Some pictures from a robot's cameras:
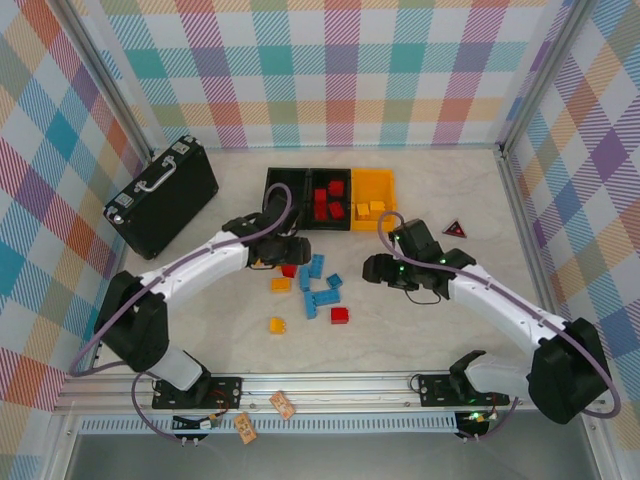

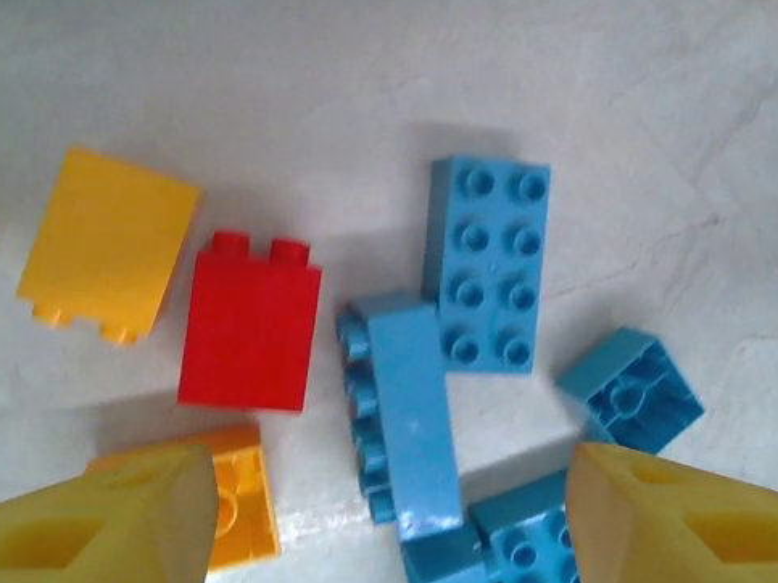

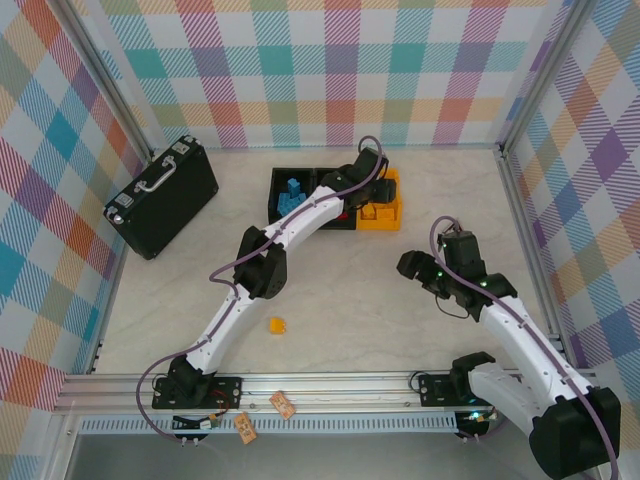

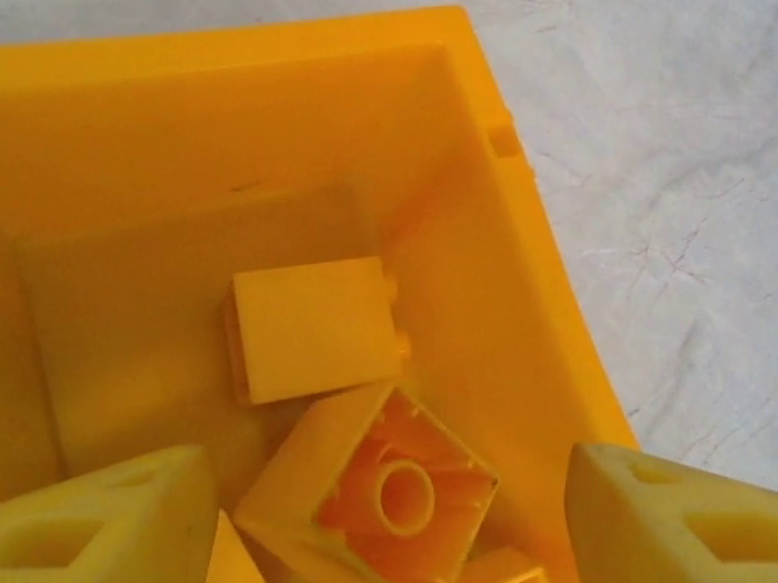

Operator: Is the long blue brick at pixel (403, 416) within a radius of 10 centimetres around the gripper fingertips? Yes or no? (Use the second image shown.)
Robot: yes
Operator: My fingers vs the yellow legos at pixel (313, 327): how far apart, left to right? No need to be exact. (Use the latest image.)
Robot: left: 2 centimetres
